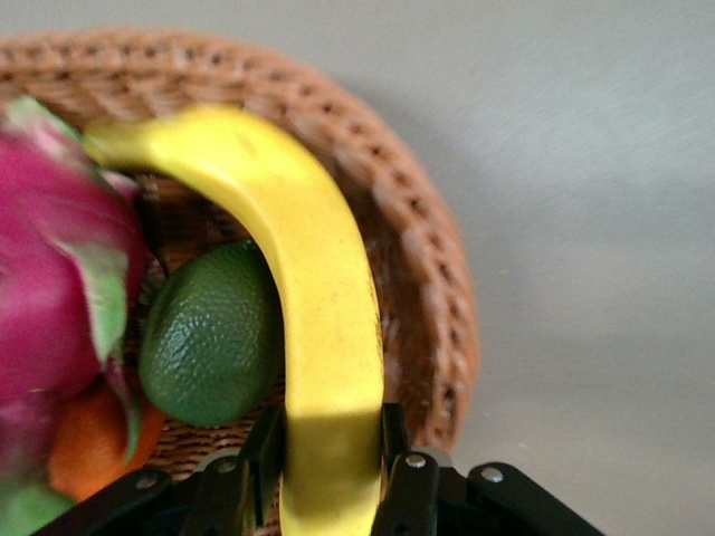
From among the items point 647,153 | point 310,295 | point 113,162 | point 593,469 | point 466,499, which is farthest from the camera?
point 593,469

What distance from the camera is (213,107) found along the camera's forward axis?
0.584 ft

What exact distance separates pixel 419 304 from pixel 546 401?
0.385ft

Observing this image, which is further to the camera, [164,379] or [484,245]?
[484,245]

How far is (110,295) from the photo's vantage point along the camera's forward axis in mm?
159

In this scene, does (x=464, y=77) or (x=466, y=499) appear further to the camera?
(x=464, y=77)

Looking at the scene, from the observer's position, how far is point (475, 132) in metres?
0.220

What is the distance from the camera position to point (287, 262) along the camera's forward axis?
15.0 centimetres

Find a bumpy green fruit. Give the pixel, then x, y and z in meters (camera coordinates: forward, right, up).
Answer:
(207, 335), at (0.179, -0.064, -0.027)

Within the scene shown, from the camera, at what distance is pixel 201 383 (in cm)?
18.2

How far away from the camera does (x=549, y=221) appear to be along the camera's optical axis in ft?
0.740

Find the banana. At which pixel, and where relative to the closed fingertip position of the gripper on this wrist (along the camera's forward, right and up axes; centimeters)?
(318, 324), offset (-1.8, -0.3, 4.1)

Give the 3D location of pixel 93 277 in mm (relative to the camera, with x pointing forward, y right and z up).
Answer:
(157, -98, -3)

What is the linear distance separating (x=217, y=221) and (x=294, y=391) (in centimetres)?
12.1

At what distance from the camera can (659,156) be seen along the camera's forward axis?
0.214 meters

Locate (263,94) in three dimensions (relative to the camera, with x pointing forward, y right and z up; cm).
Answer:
(16.7, -3.8, 6.8)

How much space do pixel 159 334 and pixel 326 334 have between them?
0.262 feet

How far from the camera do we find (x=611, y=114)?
0.697ft

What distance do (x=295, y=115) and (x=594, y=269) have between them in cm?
17.2
